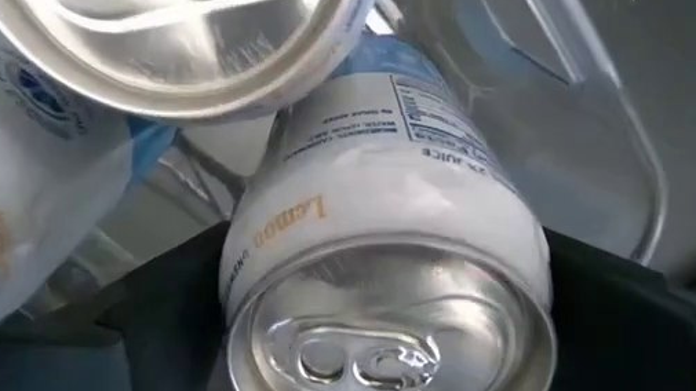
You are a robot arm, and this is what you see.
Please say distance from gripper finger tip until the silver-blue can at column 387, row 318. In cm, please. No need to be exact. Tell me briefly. Distance is 4 cm.
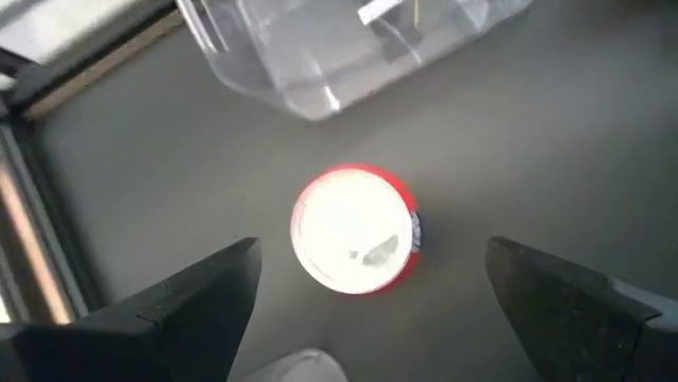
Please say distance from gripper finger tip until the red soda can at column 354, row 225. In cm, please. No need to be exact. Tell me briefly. Distance is 4 cm.
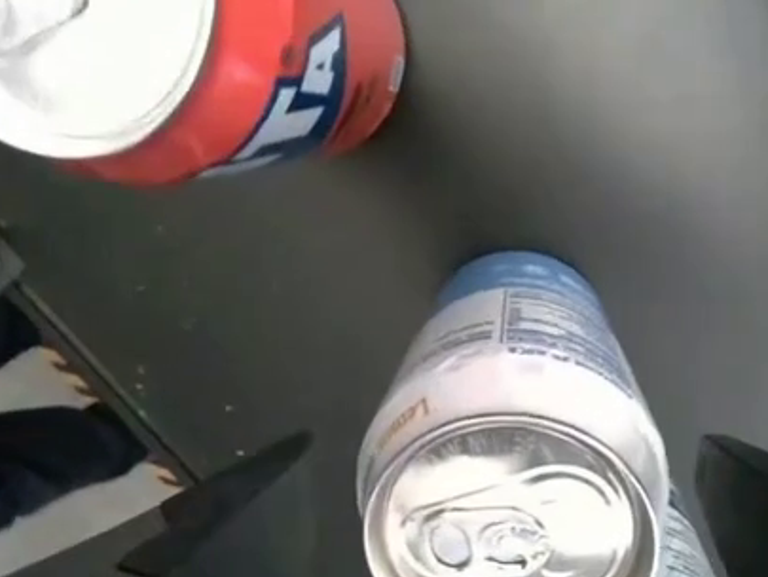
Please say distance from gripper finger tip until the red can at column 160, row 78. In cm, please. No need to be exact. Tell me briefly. Distance is 8 cm.
